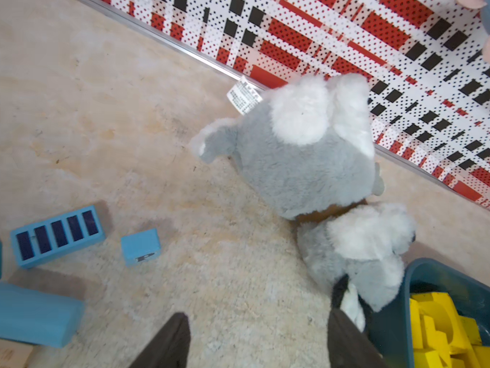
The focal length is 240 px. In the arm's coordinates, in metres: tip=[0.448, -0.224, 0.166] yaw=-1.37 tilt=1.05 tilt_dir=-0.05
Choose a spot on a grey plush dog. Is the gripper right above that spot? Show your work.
Grey plush dog: pixel (300, 144)
Where the gripper would land: (191, 332)
Gap right in the picture ≈ 0.066 m
Gap up in the picture ≈ 0.142 m
Picture right, in the arm's axes = (cos(yaw), sin(yaw)) = (cos(-1.37), sin(-1.37)) = (0.199, -0.980)
Picture up, in the arm's axes = (-sin(yaw), cos(yaw)) = (0.980, 0.199)
Move = gap right · picture right + gap up · picture up = 0.066 · (0.199, -0.980) + 0.142 · (0.980, 0.199) = (0.152, -0.036) m
New position = tip + move = (0.448, -0.224) + (0.152, -0.036) = (0.600, -0.260) m
Distance to move = √(0.152² + (-0.036)²) = 0.156 m
Lined up (within 0.02 m)? 0.156 ≥ 0.02, so no
